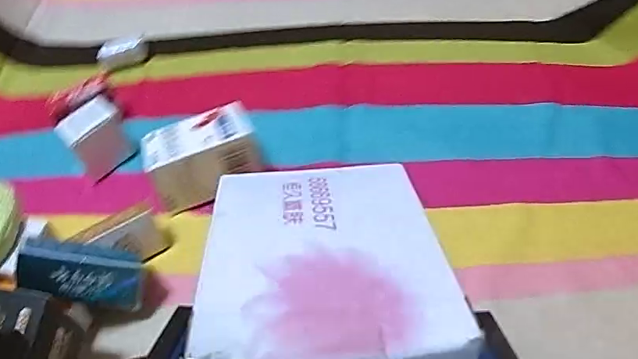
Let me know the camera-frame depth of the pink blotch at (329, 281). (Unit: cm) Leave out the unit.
11.6

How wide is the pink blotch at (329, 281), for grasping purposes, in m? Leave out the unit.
0.038

